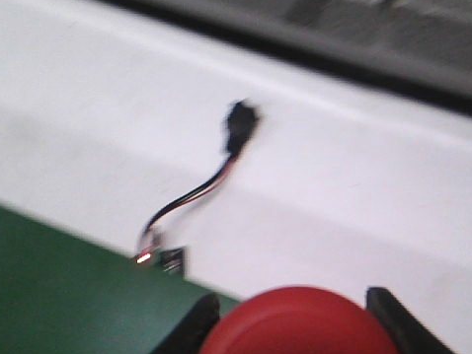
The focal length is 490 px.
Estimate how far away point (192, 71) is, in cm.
38.1
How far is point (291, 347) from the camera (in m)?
0.083
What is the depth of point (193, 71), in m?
0.381
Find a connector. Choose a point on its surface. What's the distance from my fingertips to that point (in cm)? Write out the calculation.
Where the fingertips would meet: at (301, 330), depth ≈ 11.7 cm
Connector: at (243, 119), depth ≈ 34.4 cm
Forward = object depth - fingertip depth = 34.4 - 11.7 = 22.7 cm
Right of the fingertips ≈ -3.5 cm
Down from the fingertips ≈ -8.7 cm
Distance = √(forward² + right² + down²) = √(22.7² + (-3.5)² + (-8.7)²) = 24.6 cm
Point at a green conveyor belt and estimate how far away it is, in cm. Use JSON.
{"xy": [69, 314], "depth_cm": 25.1}
